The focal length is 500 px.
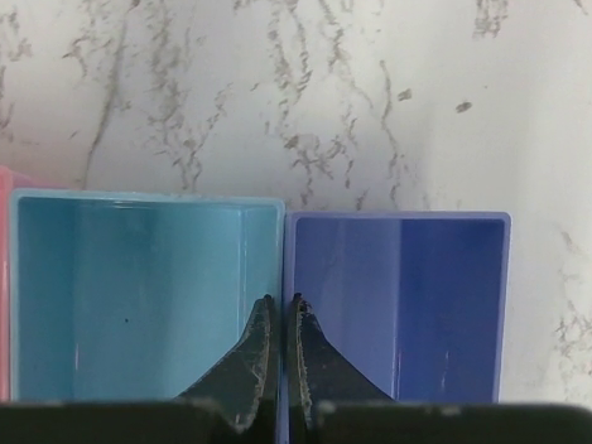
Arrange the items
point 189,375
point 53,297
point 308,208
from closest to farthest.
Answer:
point 53,297
point 189,375
point 308,208

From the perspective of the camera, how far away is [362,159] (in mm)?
223

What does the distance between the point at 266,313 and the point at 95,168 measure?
119mm

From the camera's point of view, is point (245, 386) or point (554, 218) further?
point (554, 218)

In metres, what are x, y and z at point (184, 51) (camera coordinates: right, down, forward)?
(-0.047, -0.072, 0.210)

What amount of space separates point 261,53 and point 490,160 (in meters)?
0.115

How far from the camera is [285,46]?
8.49 inches

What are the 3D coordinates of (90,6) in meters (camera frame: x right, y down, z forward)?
(-0.084, -0.088, 0.204)

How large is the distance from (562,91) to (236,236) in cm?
16.8

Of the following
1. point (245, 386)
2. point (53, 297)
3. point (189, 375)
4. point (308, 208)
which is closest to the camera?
point (245, 386)

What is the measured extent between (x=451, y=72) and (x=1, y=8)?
0.628ft

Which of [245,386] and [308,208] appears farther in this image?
[308,208]

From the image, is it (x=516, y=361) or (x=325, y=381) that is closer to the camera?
(x=325, y=381)

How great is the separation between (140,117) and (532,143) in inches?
7.02

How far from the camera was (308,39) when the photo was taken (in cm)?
21.7

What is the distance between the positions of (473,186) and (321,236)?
7.8 cm

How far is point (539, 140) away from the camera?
234 mm

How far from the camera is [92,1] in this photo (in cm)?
20.4

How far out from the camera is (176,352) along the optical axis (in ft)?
0.640

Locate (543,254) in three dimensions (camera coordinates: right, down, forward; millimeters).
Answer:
(119, 16, 237)

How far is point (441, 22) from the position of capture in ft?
0.738

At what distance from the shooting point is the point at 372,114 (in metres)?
0.222

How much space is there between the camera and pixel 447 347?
0.616 ft
